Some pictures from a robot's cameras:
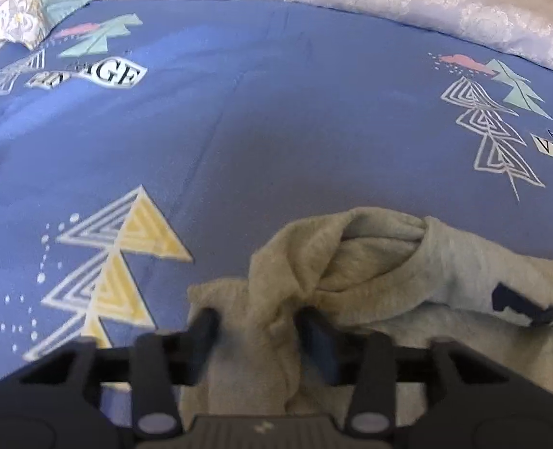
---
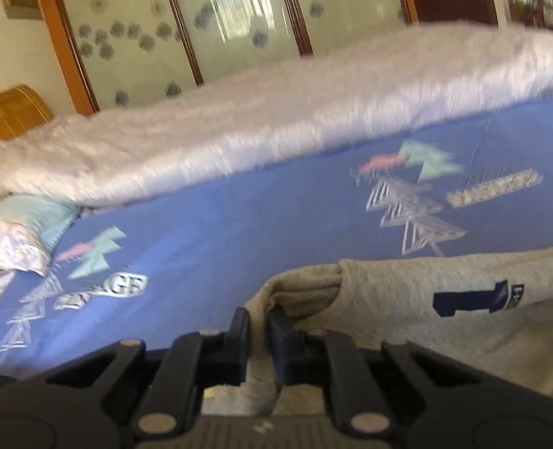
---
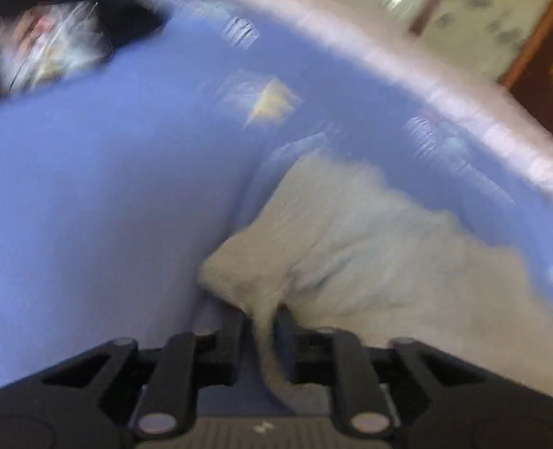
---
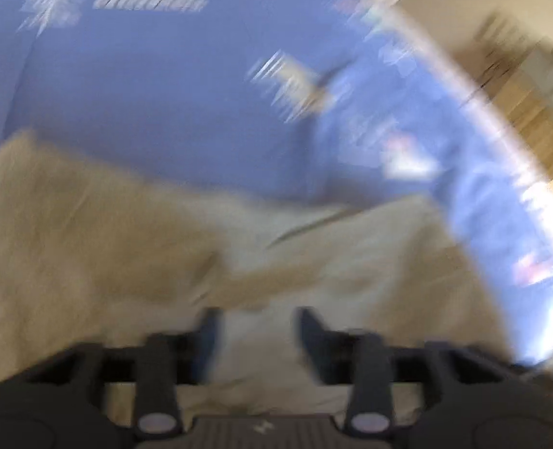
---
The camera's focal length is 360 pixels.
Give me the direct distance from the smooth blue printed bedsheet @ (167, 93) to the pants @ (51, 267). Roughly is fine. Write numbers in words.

Twenty-one centimetres

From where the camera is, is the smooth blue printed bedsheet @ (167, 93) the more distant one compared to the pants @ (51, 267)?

Yep

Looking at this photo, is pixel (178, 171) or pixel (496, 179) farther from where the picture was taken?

Pixel (496, 179)

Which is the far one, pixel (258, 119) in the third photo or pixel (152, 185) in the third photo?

Pixel (258, 119) in the third photo

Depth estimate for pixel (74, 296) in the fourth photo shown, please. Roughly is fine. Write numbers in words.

Eighteen centimetres

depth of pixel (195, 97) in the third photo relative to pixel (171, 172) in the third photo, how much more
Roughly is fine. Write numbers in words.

Nine centimetres

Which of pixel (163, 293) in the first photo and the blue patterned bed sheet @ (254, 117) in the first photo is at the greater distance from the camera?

The blue patterned bed sheet @ (254, 117) in the first photo

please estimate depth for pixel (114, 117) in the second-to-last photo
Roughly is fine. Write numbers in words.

Twenty-four centimetres

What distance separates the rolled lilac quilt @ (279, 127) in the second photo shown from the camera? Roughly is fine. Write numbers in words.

Seventy centimetres

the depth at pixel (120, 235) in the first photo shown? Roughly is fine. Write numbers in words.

Twenty-one centimetres

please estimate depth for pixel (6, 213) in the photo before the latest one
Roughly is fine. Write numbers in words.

Fourteen centimetres

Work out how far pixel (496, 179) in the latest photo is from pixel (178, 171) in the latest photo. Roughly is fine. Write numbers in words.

Forty-six centimetres

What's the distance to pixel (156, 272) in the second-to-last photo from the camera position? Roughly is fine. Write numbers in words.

Sixteen centimetres

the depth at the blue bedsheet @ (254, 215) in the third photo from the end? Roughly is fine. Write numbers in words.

Fifty-four centimetres

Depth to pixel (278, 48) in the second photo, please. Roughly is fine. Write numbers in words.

One hundred eighty-six centimetres

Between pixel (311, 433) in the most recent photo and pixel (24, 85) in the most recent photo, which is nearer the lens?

Pixel (311, 433) in the most recent photo

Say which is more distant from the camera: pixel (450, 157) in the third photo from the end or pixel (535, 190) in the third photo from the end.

Pixel (450, 157) in the third photo from the end

